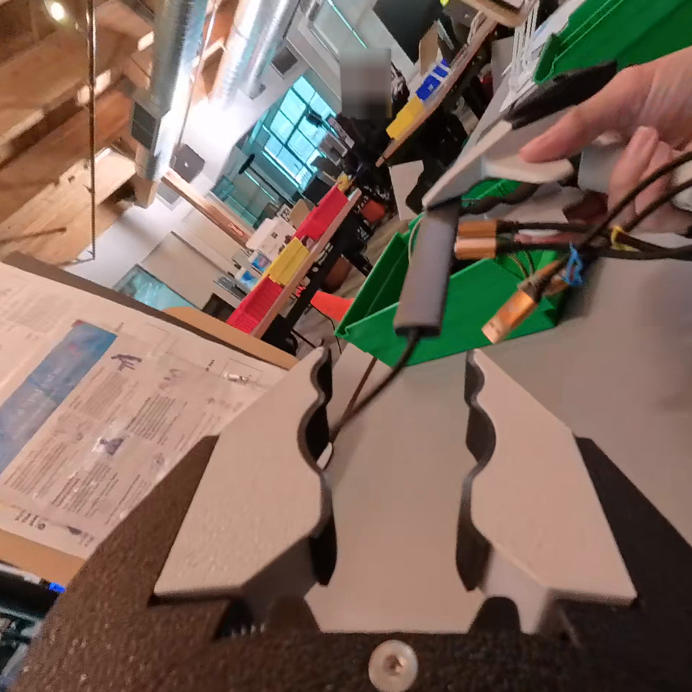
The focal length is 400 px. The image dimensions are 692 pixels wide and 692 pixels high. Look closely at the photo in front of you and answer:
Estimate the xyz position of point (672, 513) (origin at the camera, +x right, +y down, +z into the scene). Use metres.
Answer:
(0.175, 0.090, 0.181)

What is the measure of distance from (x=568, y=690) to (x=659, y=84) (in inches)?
10.48

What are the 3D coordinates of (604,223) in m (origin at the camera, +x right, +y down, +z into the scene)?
(0.124, -0.057, 0.183)

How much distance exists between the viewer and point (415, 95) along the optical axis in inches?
134.62

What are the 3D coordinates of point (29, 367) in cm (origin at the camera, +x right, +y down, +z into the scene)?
(-37.1, 3.4, 53.3)

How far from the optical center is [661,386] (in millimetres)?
233

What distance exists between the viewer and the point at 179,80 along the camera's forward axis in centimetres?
487.6

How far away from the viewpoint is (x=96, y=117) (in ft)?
18.355

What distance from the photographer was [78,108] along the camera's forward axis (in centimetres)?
549.3

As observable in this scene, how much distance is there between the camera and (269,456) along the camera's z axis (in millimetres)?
88

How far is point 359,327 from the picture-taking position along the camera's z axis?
507mm

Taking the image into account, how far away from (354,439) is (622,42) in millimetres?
634

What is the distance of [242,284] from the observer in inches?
104.28

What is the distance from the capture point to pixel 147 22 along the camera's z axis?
4981mm
